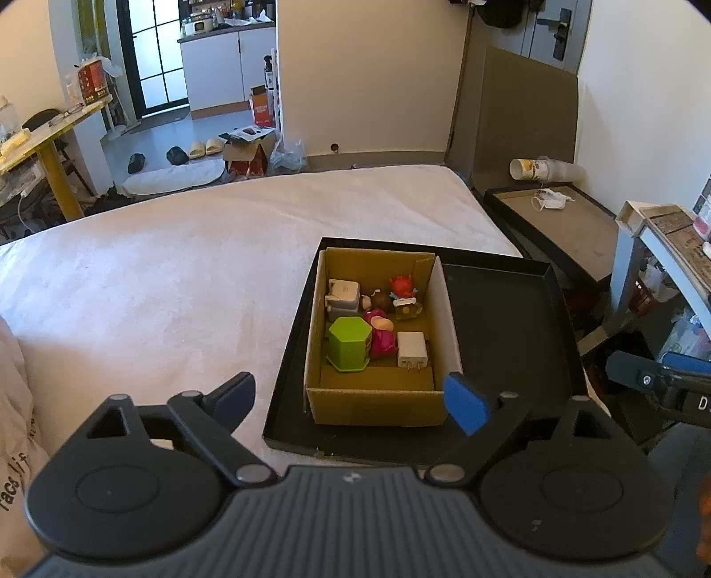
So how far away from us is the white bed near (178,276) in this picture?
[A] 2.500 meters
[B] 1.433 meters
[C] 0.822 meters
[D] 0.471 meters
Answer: D
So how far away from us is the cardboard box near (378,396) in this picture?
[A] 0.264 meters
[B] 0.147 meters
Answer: A
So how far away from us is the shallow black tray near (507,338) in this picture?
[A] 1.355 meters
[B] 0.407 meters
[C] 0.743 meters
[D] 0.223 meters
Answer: B
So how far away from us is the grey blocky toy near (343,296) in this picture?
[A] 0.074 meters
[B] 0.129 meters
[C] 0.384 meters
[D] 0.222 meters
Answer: C
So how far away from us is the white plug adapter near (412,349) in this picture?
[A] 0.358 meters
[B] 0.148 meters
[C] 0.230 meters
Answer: A
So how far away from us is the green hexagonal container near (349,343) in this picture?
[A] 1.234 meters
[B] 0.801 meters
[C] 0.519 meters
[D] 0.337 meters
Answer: D
